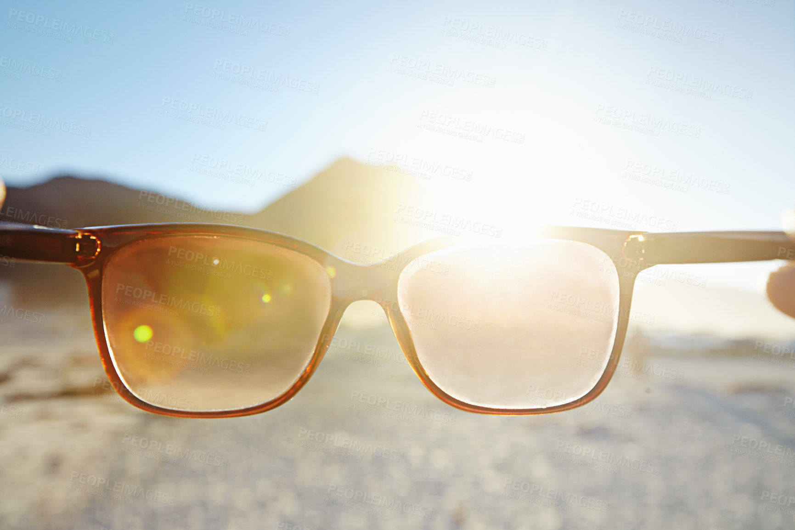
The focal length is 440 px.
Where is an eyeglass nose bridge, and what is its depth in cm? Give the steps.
Pixel: (364, 281)
Edge pixels: (331, 284), (397, 279)
Apparent span = √((397 - 331)² + (284 - 279)²) = 66 px
Real span ≈ 1.6 cm
Distance = focal length × real span / apparent span = 440 × 1.6 / 66 = 10.7 cm
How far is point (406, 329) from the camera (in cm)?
11.3
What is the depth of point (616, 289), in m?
0.104
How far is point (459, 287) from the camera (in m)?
0.114
